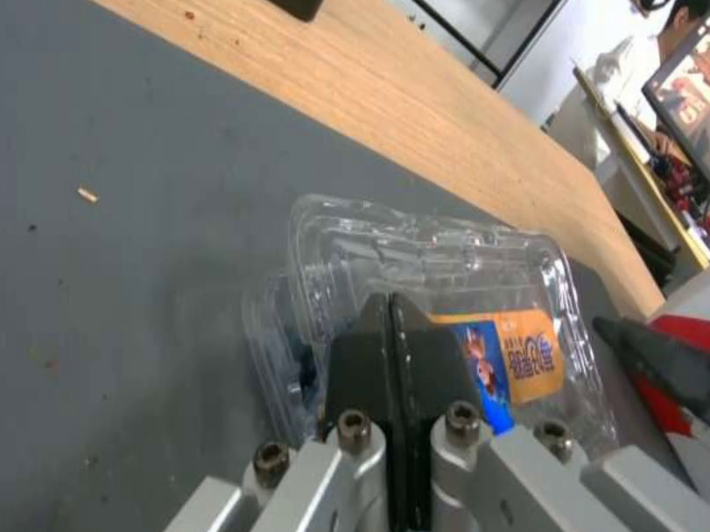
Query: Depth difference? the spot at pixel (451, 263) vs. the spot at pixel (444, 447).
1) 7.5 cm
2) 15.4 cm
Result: 2) 15.4 cm
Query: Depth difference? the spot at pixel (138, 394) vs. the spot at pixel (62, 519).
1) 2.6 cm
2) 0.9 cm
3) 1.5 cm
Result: 1) 2.6 cm
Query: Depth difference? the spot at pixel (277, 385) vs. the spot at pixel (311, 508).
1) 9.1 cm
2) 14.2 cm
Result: 1) 9.1 cm
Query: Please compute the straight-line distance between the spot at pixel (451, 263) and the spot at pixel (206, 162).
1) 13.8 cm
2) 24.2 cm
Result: 1) 13.8 cm
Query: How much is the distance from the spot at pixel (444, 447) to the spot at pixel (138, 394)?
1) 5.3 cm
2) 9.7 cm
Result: 2) 9.7 cm
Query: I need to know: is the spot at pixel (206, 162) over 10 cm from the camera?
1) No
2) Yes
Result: 2) Yes
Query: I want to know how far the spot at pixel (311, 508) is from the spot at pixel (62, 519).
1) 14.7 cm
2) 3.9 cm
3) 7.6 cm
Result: 3) 7.6 cm
